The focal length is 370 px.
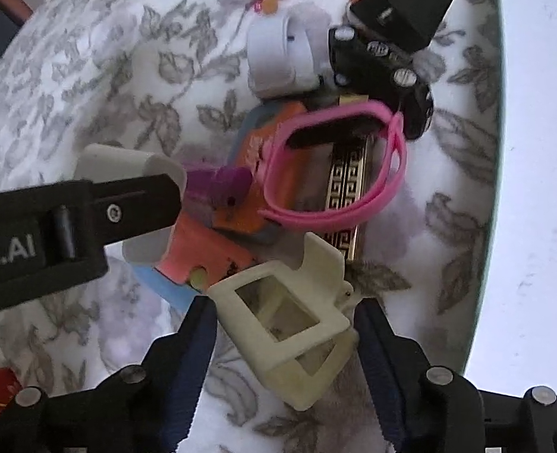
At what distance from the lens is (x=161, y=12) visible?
11.58 inches

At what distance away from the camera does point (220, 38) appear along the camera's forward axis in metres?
0.245

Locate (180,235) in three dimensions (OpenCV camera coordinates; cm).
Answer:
(-4.5, 0.4, 16.4)

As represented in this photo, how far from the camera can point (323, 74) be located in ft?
0.649

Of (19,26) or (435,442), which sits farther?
(19,26)

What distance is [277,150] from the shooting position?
0.148 meters

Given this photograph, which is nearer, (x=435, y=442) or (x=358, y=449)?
(x=435, y=442)

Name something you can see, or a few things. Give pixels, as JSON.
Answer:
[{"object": "cream plastic case", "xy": [289, 334]}]

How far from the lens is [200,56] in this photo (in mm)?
246

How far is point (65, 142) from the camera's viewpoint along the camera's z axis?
28.4 cm

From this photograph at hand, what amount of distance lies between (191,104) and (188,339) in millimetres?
181

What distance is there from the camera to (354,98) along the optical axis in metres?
0.162

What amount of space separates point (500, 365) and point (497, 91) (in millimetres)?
133

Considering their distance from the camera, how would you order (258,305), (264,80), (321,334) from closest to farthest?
(321,334)
(258,305)
(264,80)

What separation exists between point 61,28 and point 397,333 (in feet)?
1.863

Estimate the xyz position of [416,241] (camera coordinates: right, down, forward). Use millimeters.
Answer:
(60, 7, 151)

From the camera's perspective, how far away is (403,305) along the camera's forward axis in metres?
0.145

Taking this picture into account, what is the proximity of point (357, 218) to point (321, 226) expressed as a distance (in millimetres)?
14
